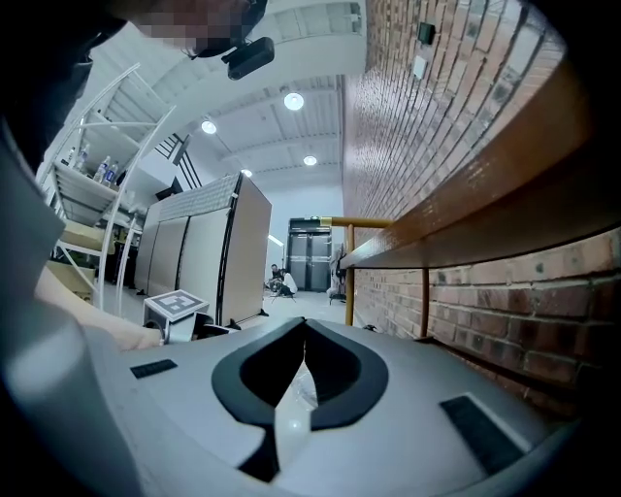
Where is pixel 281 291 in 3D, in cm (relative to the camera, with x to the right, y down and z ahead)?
(-65.3, 126.8, 379.5)

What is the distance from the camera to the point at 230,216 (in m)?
1.456

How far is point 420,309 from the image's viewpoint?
51.3 cm

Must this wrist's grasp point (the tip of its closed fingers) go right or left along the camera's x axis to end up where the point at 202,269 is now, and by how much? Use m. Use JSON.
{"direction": "left", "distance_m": 1.137}

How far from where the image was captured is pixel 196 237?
1552mm

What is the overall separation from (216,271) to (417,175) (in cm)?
172.3

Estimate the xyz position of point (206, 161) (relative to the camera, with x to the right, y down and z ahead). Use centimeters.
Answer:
(-395.3, -329.2, 465.1)

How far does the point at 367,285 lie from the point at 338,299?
220.5 centimetres

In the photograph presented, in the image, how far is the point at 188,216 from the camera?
169.9cm

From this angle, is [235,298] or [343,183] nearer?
[235,298]

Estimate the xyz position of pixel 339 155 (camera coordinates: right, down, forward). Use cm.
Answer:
(132.5, -356.7, 524.9)

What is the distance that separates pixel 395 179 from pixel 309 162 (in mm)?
5339

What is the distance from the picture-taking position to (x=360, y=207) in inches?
81.48

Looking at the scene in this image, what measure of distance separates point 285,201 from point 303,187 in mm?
1009

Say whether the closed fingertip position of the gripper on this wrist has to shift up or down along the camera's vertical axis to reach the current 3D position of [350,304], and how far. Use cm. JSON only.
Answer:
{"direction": "down", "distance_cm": 9.4}

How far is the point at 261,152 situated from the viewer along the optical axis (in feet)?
17.902

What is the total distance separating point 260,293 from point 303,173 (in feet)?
20.043

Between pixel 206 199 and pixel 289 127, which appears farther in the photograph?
pixel 289 127

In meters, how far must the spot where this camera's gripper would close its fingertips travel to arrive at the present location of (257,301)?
2.056

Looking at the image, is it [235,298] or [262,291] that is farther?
[262,291]

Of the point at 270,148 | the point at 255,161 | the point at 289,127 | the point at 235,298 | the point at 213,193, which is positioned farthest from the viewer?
the point at 255,161

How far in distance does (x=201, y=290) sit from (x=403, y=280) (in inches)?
71.48

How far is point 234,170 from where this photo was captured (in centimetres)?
634.3

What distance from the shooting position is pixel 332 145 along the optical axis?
5.085 metres

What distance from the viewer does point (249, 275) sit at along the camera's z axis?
175.0cm

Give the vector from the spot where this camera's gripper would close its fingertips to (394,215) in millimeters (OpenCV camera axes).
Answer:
(585, -248, 754)

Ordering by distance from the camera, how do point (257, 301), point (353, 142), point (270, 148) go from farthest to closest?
point (270, 148), point (353, 142), point (257, 301)
